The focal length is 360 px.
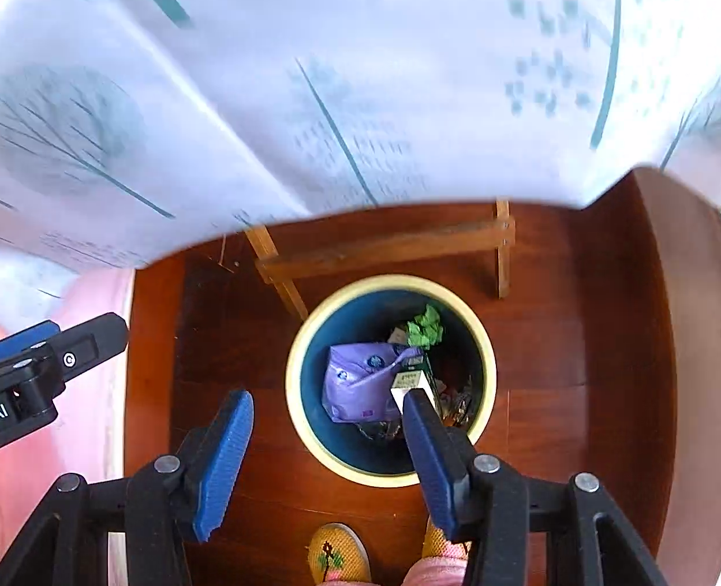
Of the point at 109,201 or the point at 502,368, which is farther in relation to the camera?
the point at 502,368

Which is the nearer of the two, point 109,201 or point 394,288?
point 109,201

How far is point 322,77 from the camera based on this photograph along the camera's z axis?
10.0 centimetres

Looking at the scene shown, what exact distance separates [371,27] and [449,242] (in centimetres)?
43.6

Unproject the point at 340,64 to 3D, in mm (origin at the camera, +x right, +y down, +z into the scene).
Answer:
(-5, -72, 95)

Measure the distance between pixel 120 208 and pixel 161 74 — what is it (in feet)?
0.315

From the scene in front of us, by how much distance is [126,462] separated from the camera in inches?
17.05

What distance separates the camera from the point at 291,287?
2.042 ft

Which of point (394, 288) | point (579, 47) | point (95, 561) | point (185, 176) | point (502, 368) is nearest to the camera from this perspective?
point (95, 561)

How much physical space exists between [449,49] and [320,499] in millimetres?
707

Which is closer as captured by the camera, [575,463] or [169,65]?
[169,65]

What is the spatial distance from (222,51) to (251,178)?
0.227 feet

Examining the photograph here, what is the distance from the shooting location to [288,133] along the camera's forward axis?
0.406 feet

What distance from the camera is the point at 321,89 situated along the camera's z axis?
10.5 cm

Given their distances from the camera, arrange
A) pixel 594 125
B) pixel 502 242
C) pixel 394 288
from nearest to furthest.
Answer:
pixel 594 125 < pixel 394 288 < pixel 502 242

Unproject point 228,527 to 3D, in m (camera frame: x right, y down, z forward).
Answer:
(-0.279, 0.519, 0.618)

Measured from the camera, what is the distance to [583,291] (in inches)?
23.68

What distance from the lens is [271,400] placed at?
692 mm

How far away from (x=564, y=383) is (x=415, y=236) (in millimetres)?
390

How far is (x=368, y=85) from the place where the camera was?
0.104 metres

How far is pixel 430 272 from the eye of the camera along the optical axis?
0.693 metres

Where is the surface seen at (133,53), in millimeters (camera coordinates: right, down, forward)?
(-69, -77, 76)
